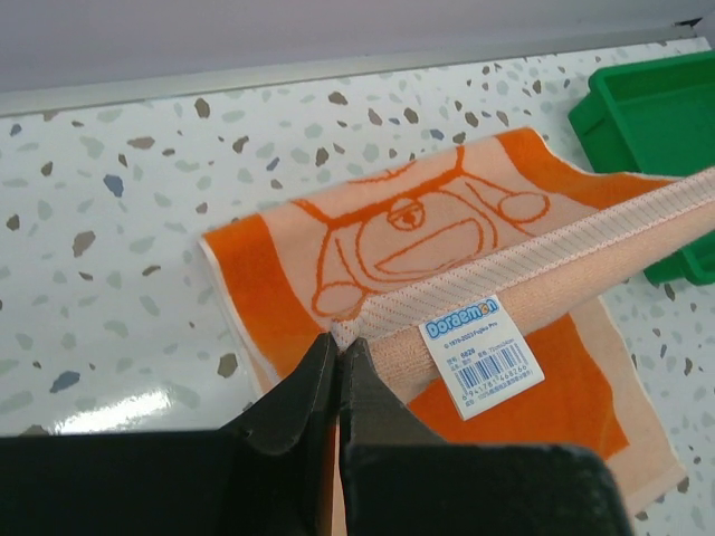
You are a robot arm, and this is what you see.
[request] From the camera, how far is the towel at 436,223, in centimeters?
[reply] Close to 41.2cm.
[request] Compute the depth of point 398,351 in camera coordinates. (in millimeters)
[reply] Point 398,351 sits about 153mm away.
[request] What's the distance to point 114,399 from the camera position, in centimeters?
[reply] 30.9cm from the camera.
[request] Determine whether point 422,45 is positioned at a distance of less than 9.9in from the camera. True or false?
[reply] false
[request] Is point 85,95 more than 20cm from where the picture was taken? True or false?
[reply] true
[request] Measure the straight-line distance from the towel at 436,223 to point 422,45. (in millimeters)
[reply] About 222mm, straight-line.
